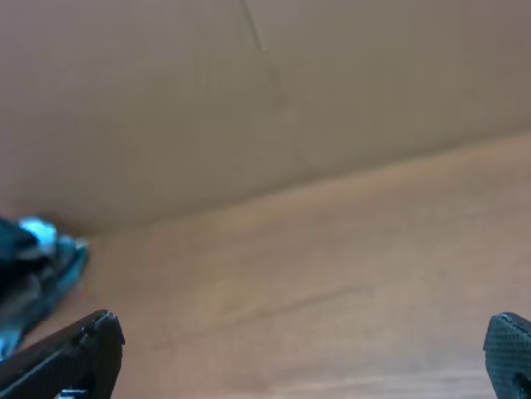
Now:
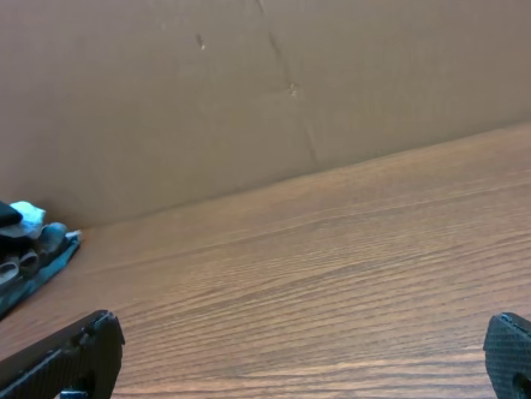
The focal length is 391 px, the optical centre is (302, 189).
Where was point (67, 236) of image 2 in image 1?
[77, 248]
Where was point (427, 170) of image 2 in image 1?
[414, 185]
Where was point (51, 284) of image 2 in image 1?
[67, 298]
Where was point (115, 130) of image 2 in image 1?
[118, 147]
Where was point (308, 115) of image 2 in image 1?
[303, 131]
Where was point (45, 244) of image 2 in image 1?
[59, 260]
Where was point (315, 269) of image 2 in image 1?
[319, 288]
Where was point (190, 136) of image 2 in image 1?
[191, 152]
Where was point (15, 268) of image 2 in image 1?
[35, 287]
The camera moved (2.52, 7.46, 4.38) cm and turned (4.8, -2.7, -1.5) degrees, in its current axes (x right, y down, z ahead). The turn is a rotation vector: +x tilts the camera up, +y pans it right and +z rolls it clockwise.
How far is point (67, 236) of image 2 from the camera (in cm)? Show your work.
Same point in image 1: (77, 248)
Lens distortion: small
With the camera's turn undone = (77, 248) rotated by (-4.8, 2.7, 1.5) degrees = (96, 274)
Disparity in y = 274 - 236 = 38 px
Pixels from centre = 274 - 189 = 85 px
Depth = (focal length * move down - pixels from centre * move ahead) / disparity = (391 * 7.46 - 85 * 4.38) / 38 = (2916.86 - 372.3) / 38 = 2544.56 / 38 = 67.0 cm
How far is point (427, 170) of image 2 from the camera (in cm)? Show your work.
Same point in image 1: (414, 185)
Lens distortion: small
With the camera's turn undone = (414, 185) rotated by (-4.8, 2.7, 1.5) degrees = (434, 221)
Disparity in y = 221 - 170 = 51 px
Pixels from centre = 221 - 189 = 32 px
Depth = (focal length * move down - pixels from centre * move ahead) / disparity = (391 * 7.46 - 32 * 4.38) / 51 = (2916.86 - 140.16) / 51 = 2776.7 / 51 = 54.4 cm
